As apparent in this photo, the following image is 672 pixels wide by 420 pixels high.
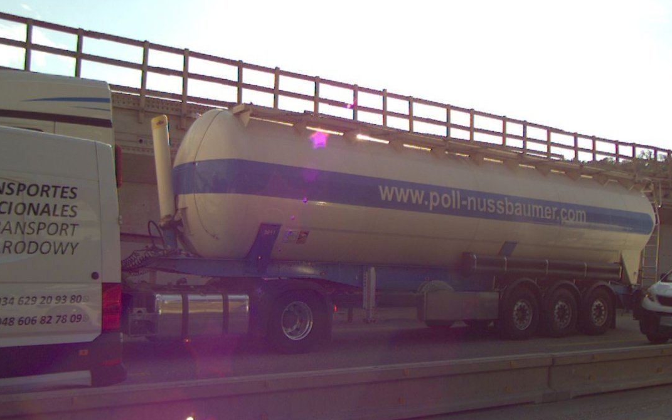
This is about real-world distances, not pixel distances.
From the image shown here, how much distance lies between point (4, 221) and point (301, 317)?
19.2ft

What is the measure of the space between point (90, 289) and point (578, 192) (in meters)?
11.8

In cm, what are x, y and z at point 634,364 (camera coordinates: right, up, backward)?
(382, -194, -829)

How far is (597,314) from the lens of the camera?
48.0ft

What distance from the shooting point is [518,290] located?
13.0 metres

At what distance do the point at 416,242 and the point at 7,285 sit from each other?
26.5 feet

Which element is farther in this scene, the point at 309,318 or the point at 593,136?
the point at 593,136

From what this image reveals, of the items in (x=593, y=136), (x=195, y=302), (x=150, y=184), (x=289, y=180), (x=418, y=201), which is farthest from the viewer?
(x=593, y=136)

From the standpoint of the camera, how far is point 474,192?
39.9 feet

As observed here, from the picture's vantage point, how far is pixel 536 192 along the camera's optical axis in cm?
1337

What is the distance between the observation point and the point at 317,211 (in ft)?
33.1

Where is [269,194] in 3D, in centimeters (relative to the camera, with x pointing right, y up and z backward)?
(-104, 22, -953)

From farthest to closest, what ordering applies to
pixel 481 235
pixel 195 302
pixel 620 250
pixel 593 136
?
pixel 593 136
pixel 620 250
pixel 481 235
pixel 195 302

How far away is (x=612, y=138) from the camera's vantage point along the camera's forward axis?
88.3 feet

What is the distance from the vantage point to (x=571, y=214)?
1393 cm

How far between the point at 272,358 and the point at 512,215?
6392 millimetres

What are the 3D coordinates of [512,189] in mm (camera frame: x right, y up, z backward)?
(3535, 376, -12994)

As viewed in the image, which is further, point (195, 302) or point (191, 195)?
point (191, 195)

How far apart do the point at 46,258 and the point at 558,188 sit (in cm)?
1154

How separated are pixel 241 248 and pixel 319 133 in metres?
2.34

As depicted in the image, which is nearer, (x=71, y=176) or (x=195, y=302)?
(x=71, y=176)

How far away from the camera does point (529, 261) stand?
13.4 meters

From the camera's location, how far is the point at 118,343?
535 centimetres
